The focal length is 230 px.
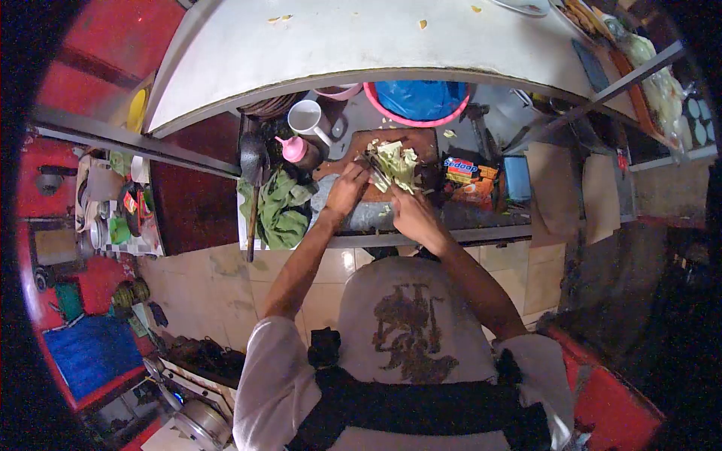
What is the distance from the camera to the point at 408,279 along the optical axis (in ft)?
1.524

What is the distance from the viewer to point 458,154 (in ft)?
1.711

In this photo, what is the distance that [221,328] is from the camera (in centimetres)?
148.5

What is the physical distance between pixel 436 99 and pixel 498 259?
51.55 inches

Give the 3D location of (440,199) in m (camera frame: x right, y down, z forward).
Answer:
(0.161, -0.043, 0.525)

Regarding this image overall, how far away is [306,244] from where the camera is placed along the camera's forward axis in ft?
1.472

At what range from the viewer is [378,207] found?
0.541 metres

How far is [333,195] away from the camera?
477 mm

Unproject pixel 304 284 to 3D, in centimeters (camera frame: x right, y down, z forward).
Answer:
(-13.0, 12.9, 42.5)

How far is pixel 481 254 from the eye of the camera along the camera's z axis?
1383mm

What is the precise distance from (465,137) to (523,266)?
130.2 centimetres

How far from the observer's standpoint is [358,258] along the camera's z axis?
134.4cm

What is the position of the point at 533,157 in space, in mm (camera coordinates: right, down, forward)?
(441, -165, 501)

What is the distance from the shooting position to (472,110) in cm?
52.8

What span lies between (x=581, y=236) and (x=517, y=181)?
0.342m

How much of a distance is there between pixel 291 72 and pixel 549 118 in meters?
0.670
